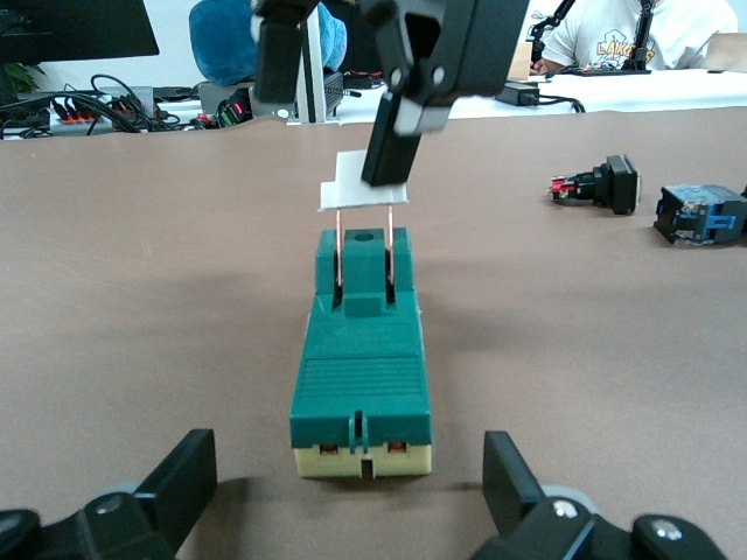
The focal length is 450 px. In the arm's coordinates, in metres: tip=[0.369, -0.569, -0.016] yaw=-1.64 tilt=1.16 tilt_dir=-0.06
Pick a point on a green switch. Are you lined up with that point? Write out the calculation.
Green switch: pixel (363, 373)
Where the gripper would land if lowered straight down: (348, 456)
Gap right in the image ≈ 0.007 m
Gap up in the image ≈ 0.002 m
Image right, in the arm's axes = (cos(yaw), sin(yaw)) = (cos(-1.64), sin(-1.64)) = (-0.069, -0.998)
Image up, in the arm's axes = (-sin(yaw), cos(yaw)) = (0.998, -0.069)
Move = gap right * image right + gap up * image up = 0.007 * (-0.069, -0.998) + 0.002 * (0.998, -0.069) = (0.002, -0.007) m
Target = tip + move = (0.369, -0.569) + (0.002, -0.007) = (0.371, -0.576) m
Distance to move = sqrt(0.002^2 + (-0.007)^2) = 0.007 m
Lined up (within 0.02 m)? 0.007 < 0.02, so yes
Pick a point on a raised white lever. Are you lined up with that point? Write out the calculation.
Raised white lever: pixel (364, 186)
Where the gripper would land if lowered straight down: (348, 456)
Gap right in the image ≈ 0.007 m
Gap up in the image ≈ 0.082 m
Image right, in the arm's axes = (cos(yaw), sin(yaw)) = (cos(-1.64), sin(-1.64)) = (-0.069, -0.998)
Image up, in the arm's axes = (-sin(yaw), cos(yaw)) = (0.998, -0.069)
Move = gap right * image right + gap up * image up = 0.007 * (-0.069, -0.998) + 0.082 * (0.998, -0.069) = (0.081, -0.013) m
Target = tip + move = (0.369, -0.569) + (0.081, -0.013) = (0.450, -0.582) m
Distance to move = sqrt(0.081^2 + (-0.013)^2) = 0.082 m
Lined up (within 0.02 m)? 0.082 >= 0.02, so no
